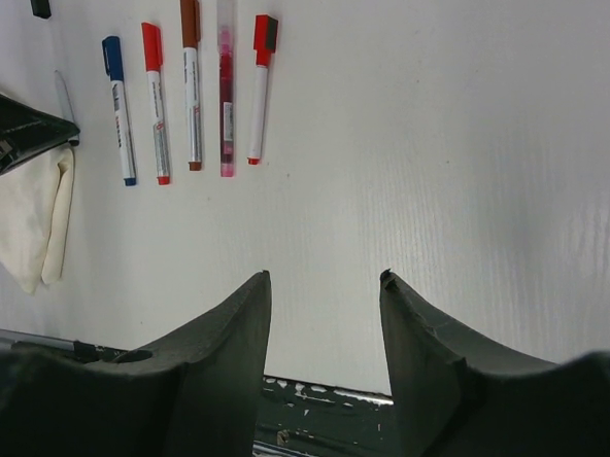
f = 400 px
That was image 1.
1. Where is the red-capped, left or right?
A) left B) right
A)
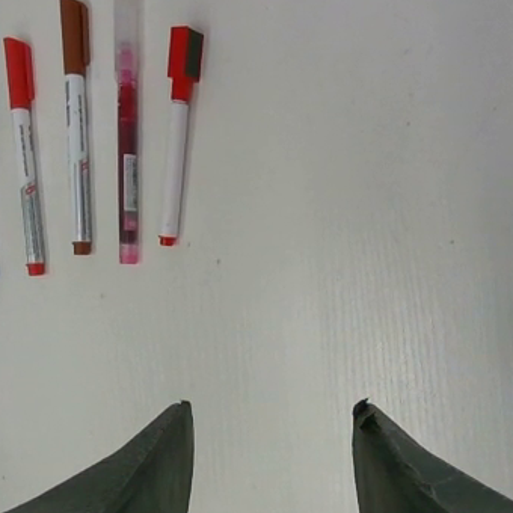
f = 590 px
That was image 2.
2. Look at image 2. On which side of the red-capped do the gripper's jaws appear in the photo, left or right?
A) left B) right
B)
